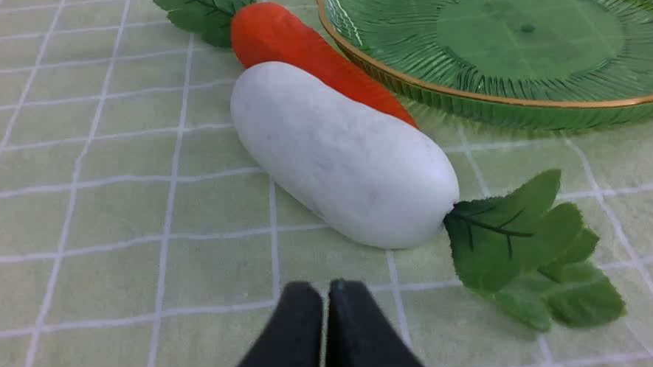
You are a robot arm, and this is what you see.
does point x=366, y=64 sit closer to the lens than point x=187, y=93 does
Write 1 for yes and 0 for no.

1

does point x=475, y=105 sit closer to the lens than point x=443, y=186 does
Write 1 for yes and 0 for no.

0

does point x=281, y=10 sit closer to the lens than point x=214, y=248 does
Write 1 for yes and 0 for no.

0

How much is the distance from point x=187, y=93 to point x=475, y=105?

It comes to 168 millimeters.

